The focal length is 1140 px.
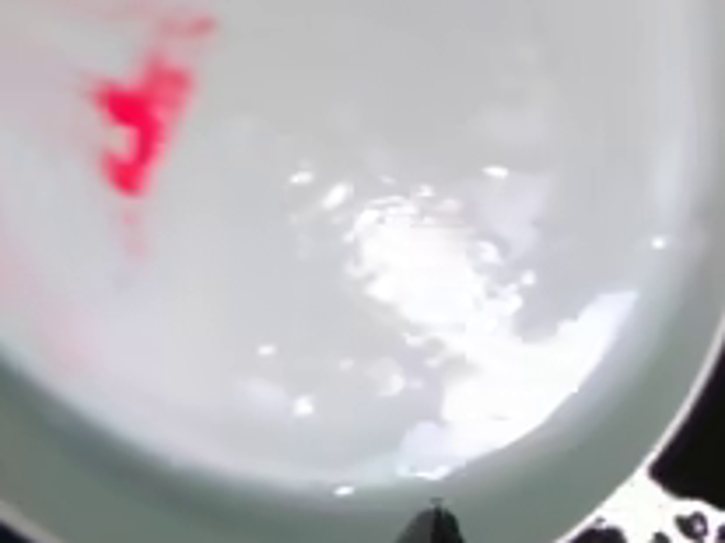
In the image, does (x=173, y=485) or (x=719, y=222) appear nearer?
(x=719, y=222)

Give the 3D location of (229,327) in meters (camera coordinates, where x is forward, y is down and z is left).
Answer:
(0.228, 0.010, 0.024)

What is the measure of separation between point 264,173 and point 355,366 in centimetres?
4.0

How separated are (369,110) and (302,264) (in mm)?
33

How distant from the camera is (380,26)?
7.70 inches

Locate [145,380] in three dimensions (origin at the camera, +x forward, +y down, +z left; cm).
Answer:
(24.1, 2.1, 4.2)

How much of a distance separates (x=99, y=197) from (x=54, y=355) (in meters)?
0.038

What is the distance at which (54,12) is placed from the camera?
0.721ft

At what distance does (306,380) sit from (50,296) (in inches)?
2.21

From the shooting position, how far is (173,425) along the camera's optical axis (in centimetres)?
24.2

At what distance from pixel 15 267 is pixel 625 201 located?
12.6cm

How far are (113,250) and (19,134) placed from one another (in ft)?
0.094

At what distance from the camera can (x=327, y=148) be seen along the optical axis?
207mm

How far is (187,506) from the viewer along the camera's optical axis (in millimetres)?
243

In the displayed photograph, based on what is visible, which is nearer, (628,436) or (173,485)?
(628,436)

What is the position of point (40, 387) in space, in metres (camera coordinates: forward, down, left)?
(0.250, 0.023, 0.064)

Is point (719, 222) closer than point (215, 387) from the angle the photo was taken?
Yes

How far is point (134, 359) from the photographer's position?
9.44 inches

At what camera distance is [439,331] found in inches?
8.29

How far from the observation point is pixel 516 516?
0.210m

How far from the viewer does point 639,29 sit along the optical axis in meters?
0.175
